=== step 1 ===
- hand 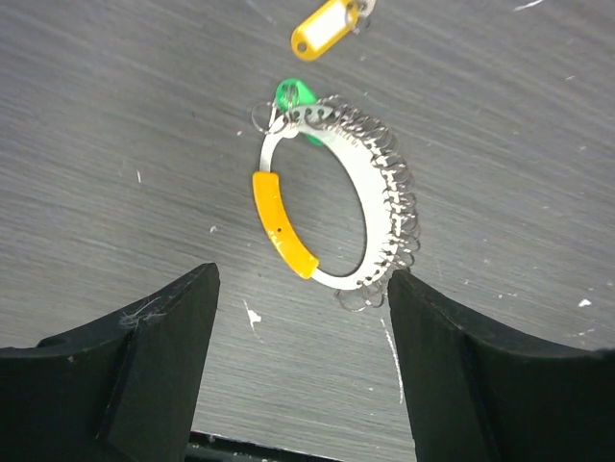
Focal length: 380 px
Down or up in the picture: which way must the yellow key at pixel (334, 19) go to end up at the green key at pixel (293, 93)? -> down
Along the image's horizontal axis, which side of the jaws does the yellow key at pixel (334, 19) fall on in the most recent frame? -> right
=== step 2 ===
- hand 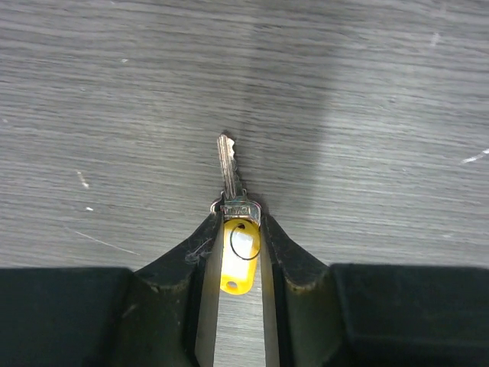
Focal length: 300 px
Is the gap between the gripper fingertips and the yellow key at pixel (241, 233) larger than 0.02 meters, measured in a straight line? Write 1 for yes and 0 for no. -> 0
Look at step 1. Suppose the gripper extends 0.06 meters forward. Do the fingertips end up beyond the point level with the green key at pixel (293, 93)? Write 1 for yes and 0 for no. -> 0
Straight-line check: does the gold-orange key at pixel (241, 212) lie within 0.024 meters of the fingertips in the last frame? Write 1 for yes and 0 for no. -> 1
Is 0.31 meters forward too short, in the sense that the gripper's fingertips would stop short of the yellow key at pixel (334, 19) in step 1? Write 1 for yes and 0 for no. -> 0
